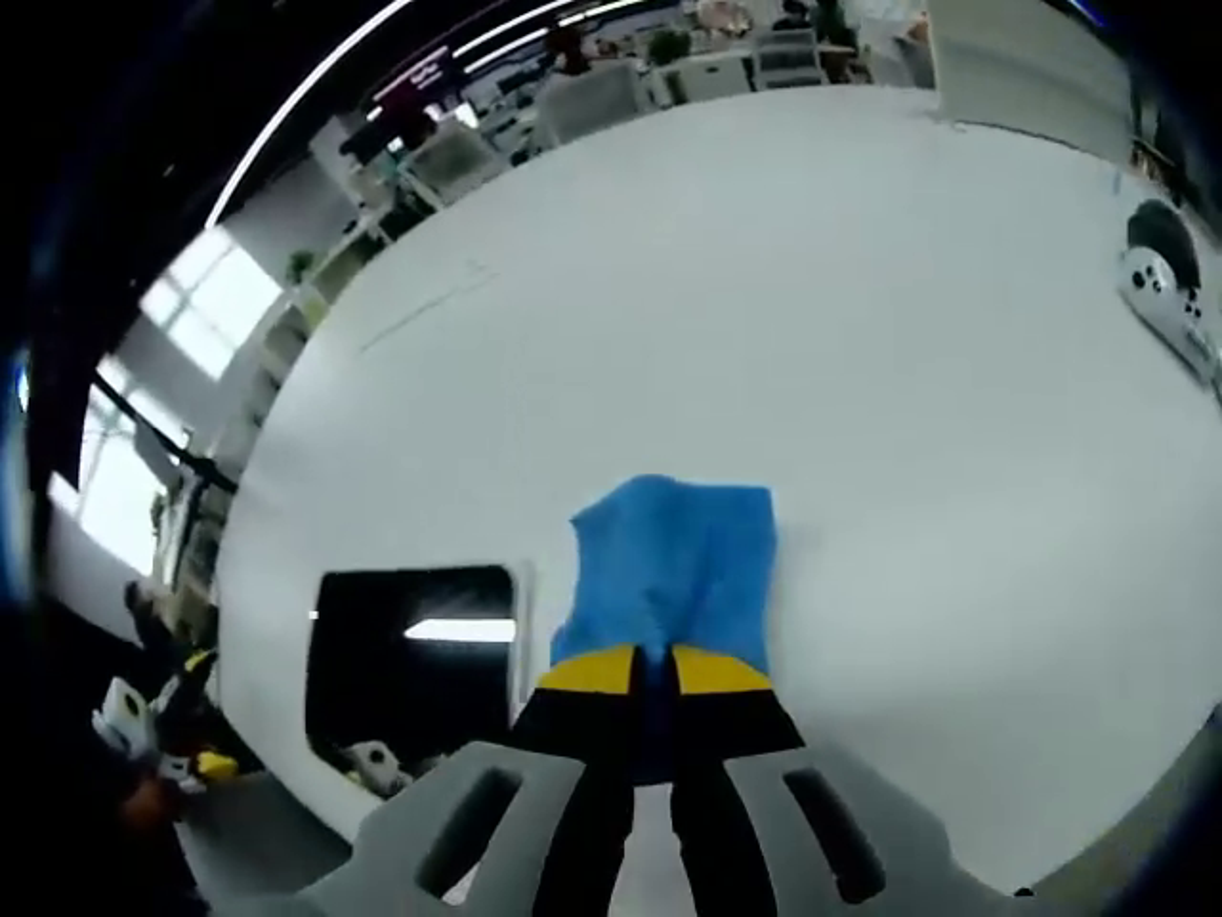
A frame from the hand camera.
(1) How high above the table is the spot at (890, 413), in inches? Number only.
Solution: 0.0
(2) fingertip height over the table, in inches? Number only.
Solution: 1.2
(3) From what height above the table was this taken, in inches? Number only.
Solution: 6.5
